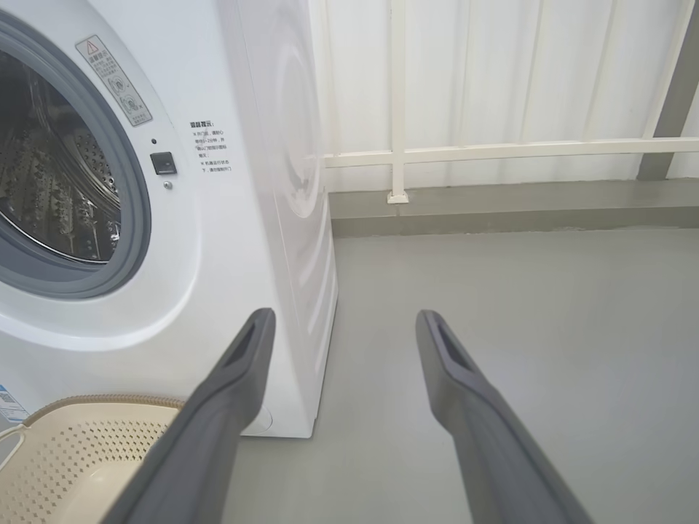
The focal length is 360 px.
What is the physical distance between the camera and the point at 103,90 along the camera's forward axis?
0.317 metres

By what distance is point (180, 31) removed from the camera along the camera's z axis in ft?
0.900

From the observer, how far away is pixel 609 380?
2.066 feet

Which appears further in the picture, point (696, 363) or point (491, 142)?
point (491, 142)

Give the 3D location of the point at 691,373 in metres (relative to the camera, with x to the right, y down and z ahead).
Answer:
(0.591, 0.193, 0.621)

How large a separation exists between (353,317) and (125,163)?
0.579 meters

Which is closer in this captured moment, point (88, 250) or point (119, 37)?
point (119, 37)

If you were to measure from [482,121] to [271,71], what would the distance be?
0.909 m

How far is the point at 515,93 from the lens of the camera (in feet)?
3.490

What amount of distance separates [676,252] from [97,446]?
1.340 metres

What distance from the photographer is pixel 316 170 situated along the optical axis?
626 millimetres

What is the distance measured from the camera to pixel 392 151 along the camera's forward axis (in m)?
1.132

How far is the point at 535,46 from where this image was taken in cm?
98.7

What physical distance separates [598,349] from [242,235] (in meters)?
0.689

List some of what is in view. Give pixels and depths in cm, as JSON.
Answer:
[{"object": "white railing", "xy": [524, 149], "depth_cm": 110.7}]

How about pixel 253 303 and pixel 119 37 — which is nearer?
pixel 119 37

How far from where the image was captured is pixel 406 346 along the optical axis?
738mm

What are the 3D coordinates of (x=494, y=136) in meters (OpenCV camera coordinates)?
(0.450, -0.391, 1.135)
